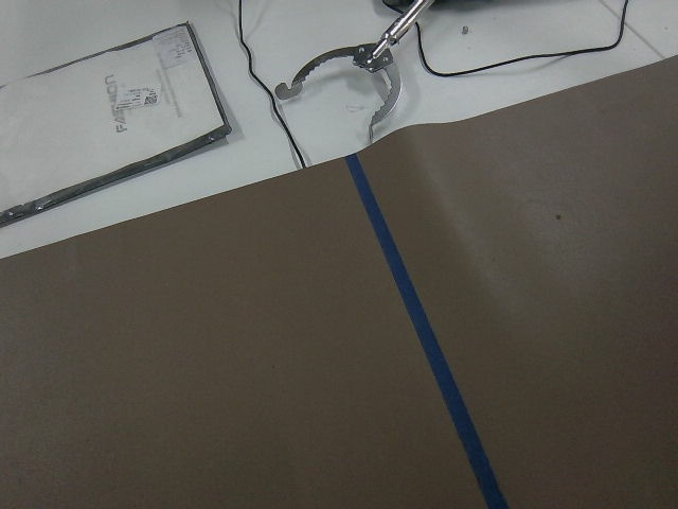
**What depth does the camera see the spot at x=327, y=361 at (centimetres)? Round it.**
It's roughly 31 centimetres from the lens.

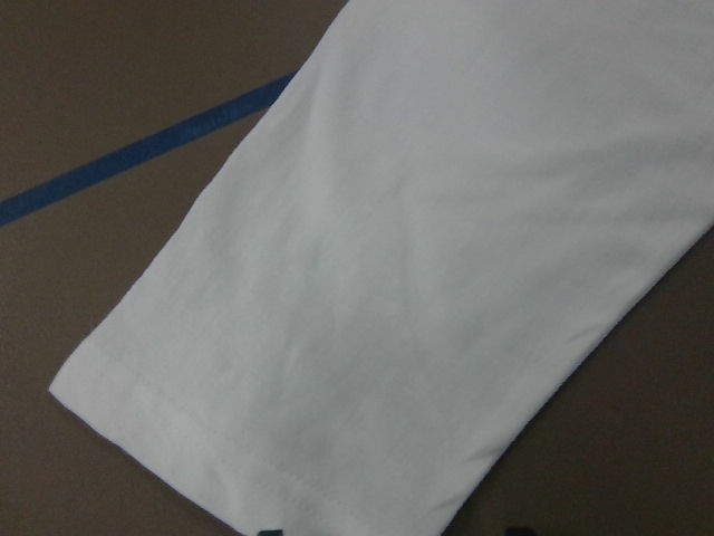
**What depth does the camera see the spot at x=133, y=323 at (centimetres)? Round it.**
It's roughly 18 centimetres from the lens.

